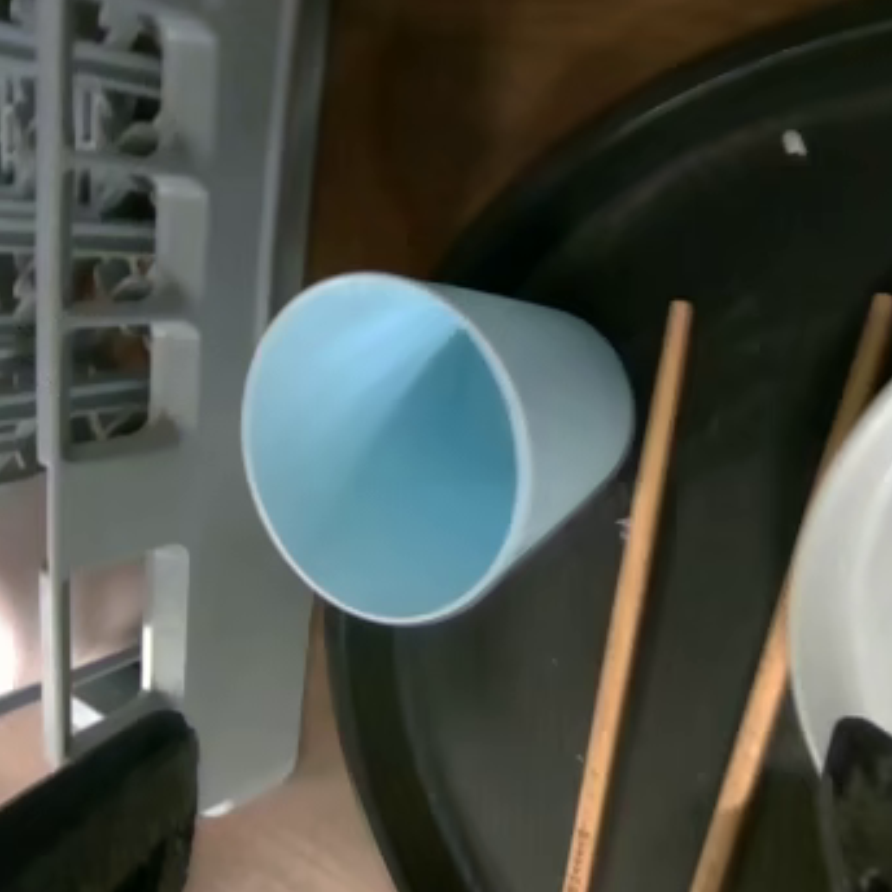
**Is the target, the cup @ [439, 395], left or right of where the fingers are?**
Left.

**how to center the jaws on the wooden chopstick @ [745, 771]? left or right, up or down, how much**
Right: 7 cm / down: 11 cm.

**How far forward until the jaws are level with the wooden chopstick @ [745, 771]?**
11 cm.

